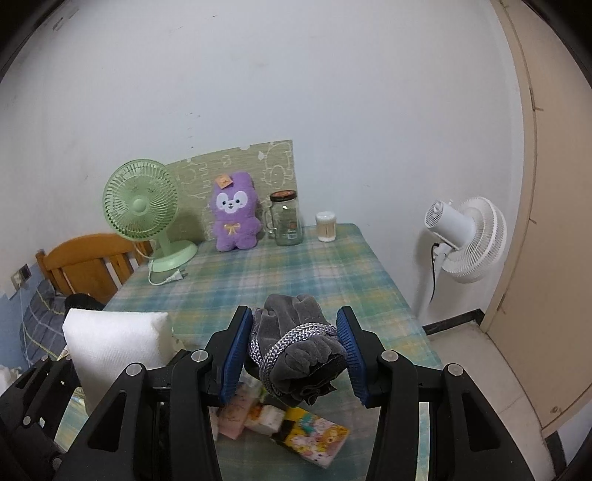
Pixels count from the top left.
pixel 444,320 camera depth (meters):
1.01
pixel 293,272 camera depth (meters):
0.51
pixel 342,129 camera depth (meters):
0.59
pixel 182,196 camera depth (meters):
0.66
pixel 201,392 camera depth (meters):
0.06
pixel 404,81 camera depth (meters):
0.50
